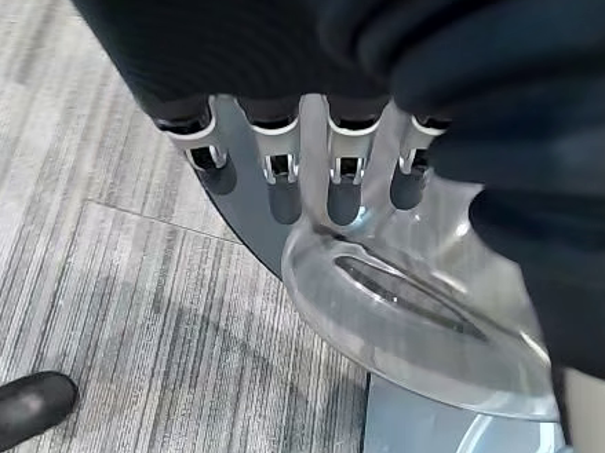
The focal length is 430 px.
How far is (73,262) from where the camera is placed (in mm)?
524

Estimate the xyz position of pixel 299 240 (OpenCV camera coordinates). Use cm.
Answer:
(-0.1, 0.7, 19.9)

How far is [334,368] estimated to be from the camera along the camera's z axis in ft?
1.959

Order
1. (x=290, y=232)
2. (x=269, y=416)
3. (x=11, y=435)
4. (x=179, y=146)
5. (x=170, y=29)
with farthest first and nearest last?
(x=269, y=416)
(x=11, y=435)
(x=290, y=232)
(x=179, y=146)
(x=170, y=29)

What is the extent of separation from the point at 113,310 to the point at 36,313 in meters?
0.078

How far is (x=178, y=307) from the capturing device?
545 mm

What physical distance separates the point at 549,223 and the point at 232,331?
0.532 m

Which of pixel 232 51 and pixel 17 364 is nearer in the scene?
pixel 232 51

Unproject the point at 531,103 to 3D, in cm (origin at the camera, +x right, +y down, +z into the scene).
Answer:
(2.9, -1.6, 5.5)

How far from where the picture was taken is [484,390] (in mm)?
183

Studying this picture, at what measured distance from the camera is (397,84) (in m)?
0.071

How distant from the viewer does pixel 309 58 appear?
0.079m

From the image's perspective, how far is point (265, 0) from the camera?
0.069m

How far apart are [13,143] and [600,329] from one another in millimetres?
634

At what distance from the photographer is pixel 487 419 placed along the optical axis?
39.6 cm

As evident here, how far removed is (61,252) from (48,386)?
153mm

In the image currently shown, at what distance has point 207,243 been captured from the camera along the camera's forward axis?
1.900 ft

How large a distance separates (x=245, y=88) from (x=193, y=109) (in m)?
0.027

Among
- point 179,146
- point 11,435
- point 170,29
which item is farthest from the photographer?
point 11,435

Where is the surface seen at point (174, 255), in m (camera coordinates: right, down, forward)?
(-0.163, 0.039, 0.561)

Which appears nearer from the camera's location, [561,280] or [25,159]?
[561,280]

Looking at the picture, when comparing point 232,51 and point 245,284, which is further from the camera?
point 245,284
